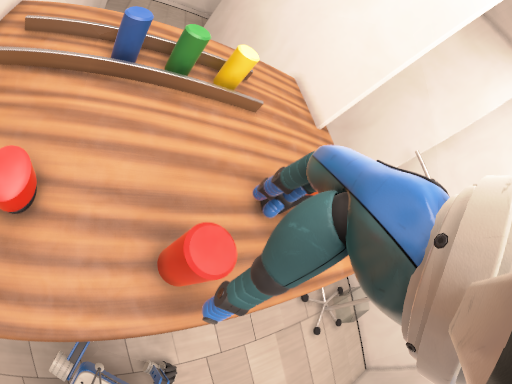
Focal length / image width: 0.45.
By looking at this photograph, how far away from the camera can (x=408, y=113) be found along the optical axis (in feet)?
3.78

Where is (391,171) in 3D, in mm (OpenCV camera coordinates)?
(49, -7, 74)

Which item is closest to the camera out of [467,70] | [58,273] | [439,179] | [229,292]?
[229,292]

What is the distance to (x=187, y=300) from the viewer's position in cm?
27.1

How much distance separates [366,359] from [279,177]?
7.157 feet

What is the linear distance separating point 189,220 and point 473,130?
5.809ft

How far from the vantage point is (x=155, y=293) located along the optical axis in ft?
0.82

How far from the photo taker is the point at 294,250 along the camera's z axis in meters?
0.09

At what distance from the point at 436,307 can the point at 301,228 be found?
0.187 feet

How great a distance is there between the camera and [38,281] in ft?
0.54

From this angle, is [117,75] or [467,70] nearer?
[117,75]

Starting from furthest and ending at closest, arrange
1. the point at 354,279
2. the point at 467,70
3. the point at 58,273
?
the point at 354,279 > the point at 467,70 > the point at 58,273

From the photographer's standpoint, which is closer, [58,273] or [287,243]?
[287,243]

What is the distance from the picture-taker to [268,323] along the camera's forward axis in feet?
3.84

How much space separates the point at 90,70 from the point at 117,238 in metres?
0.30

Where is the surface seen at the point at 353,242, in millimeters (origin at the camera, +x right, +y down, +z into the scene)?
(32, 17, 70)

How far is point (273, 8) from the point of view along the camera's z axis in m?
0.91

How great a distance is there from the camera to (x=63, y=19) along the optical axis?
0.25m

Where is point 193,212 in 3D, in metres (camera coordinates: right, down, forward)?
(-0.092, 0.030, 0.333)

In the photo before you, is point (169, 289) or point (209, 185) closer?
point (169, 289)

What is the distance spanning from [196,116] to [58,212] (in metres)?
0.29

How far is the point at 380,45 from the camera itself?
51.6 cm

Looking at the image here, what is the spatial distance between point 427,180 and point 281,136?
1.676 ft
